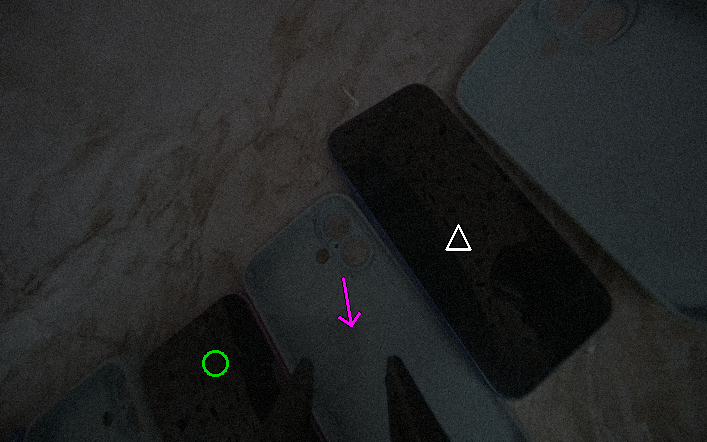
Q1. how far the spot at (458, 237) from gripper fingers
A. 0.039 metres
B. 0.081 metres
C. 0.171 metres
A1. B.

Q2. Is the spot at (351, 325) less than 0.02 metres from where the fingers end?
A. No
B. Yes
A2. A.

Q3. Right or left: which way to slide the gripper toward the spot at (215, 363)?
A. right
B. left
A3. B.

